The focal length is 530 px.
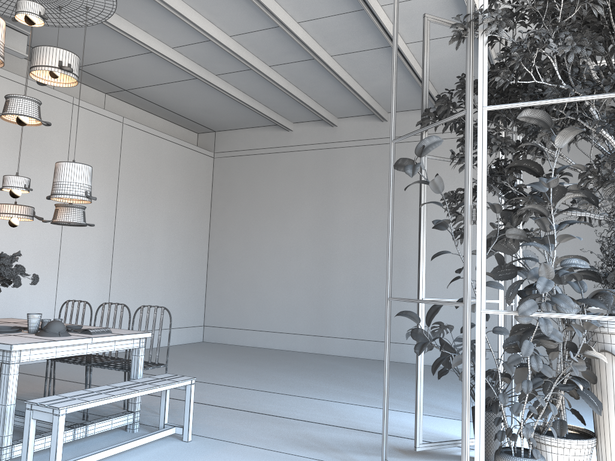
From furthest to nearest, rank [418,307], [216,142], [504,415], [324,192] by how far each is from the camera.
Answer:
[216,142] → [324,192] → [418,307] → [504,415]

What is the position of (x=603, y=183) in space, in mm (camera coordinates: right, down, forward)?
(1586, -249, 2850)

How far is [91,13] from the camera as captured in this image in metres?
4.97

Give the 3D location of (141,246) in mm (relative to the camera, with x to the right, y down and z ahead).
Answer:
(-2861, 274, 9177)

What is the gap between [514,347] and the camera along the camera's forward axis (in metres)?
3.77

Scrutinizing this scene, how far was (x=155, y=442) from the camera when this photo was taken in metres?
4.04

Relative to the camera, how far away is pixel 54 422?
120 inches

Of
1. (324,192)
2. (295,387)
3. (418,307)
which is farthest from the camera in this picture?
(324,192)

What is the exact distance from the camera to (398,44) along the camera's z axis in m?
6.47

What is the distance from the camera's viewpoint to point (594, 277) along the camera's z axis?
11.0 feet

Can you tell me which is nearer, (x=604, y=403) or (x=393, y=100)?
(x=604, y=403)

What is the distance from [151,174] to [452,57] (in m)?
5.39

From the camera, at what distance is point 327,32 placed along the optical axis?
6.55 m

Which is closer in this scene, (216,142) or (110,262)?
(110,262)

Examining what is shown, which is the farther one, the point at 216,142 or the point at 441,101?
the point at 216,142

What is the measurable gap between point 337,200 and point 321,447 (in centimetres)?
608

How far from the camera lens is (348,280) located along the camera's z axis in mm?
9461

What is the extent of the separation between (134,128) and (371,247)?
4.55 m

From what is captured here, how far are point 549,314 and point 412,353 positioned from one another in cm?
635

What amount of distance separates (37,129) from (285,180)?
14.5 ft

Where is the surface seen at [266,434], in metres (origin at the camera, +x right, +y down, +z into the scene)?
(-0.34, 1.67, 4.37)

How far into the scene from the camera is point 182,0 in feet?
19.5

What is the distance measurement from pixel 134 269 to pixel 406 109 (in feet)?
17.8
